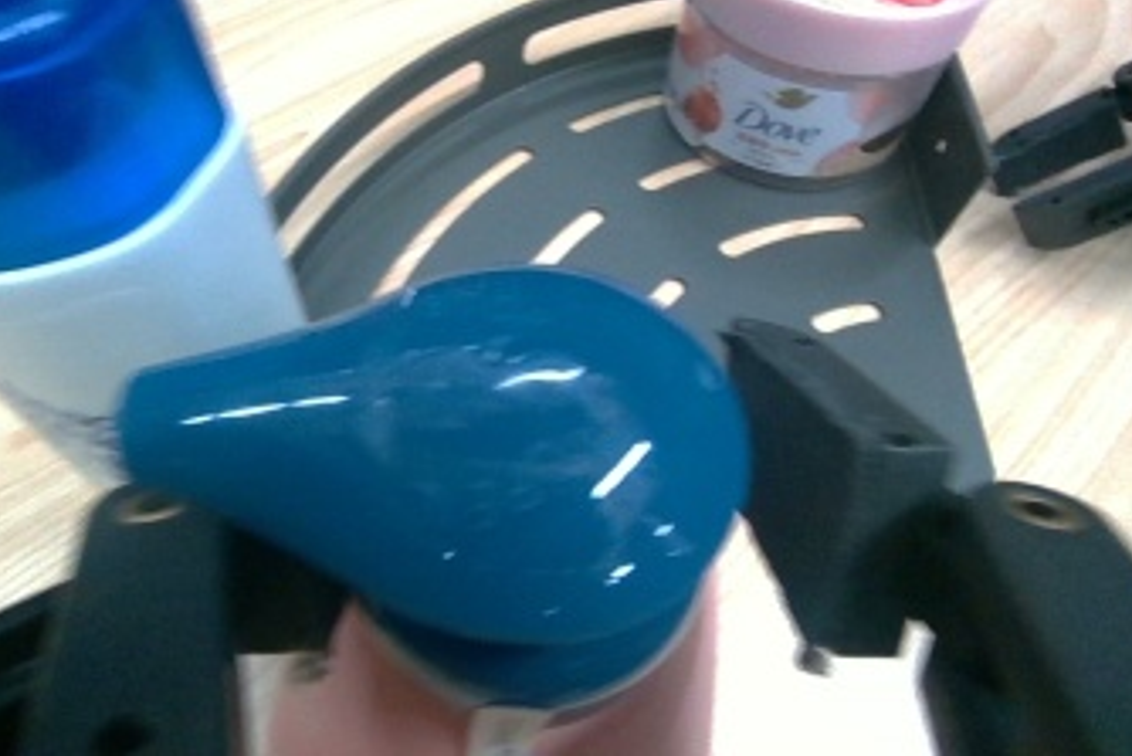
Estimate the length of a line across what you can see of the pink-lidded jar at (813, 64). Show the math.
True span ≈ 9.0 cm
Opposite edges: (669, 64), (943, 64)
Span in pixels = 943 − 669 = 274 px
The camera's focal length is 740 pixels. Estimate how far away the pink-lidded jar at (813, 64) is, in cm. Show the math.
Depth = focal length × true span ÷ span in pixels = 740 × 9.0 ÷ 274 = 24.3 cm
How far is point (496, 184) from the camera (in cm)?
27.8
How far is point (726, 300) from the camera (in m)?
0.247
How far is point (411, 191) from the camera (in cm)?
27.5
